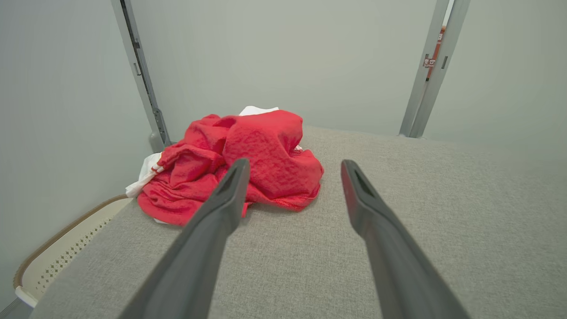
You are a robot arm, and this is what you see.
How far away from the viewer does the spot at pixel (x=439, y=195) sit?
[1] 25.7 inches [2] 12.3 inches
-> [2]
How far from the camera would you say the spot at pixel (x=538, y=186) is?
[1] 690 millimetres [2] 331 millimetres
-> [2]
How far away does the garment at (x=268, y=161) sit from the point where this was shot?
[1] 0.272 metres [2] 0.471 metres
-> [1]
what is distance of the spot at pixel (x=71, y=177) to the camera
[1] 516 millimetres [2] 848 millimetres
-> [1]
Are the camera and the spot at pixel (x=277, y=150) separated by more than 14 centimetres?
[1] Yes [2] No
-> [1]
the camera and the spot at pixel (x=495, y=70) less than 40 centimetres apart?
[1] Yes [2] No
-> [2]
